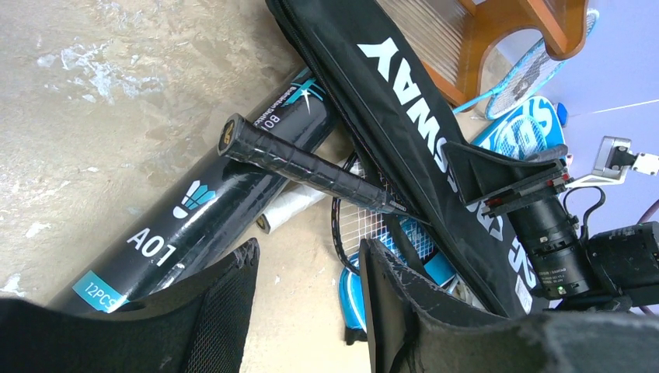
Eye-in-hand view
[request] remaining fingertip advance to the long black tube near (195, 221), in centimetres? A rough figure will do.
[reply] 6
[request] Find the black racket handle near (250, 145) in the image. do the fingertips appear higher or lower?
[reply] lower
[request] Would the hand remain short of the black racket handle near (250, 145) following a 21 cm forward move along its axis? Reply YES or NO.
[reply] NO
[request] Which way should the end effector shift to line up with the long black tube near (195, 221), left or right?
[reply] left
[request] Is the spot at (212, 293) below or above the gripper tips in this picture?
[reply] below
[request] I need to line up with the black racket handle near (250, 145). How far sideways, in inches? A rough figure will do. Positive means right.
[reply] -2
